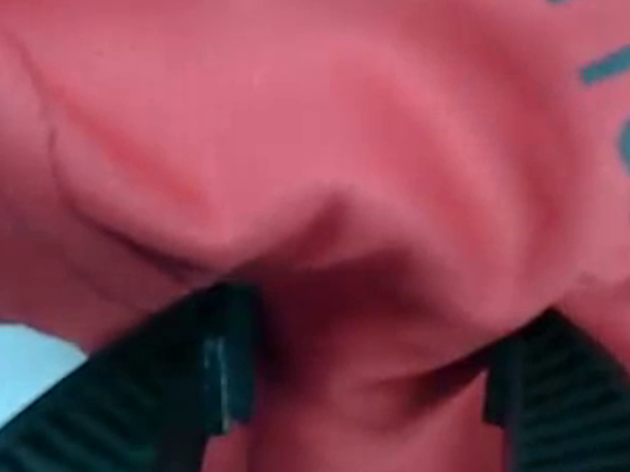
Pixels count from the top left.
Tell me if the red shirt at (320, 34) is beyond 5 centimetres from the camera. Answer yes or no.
yes

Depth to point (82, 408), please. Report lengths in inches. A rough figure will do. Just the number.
4

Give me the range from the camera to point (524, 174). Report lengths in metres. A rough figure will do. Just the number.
0.10

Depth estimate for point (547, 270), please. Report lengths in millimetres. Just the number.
104

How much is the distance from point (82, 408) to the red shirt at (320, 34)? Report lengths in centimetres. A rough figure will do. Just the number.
4

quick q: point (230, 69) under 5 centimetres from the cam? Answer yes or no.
no

